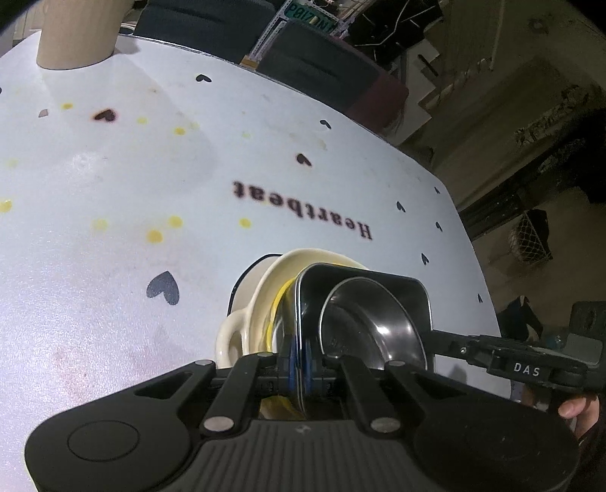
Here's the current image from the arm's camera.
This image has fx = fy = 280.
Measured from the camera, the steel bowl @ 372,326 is 21 centimetres away.
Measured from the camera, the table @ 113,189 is 22 centimetres away.
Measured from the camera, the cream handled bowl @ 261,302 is 19 centimetres away.
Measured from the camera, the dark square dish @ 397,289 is 23 centimetres away.
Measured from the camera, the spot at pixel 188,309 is 22 centimetres away.
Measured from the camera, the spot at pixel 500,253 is 202 centimetres away.
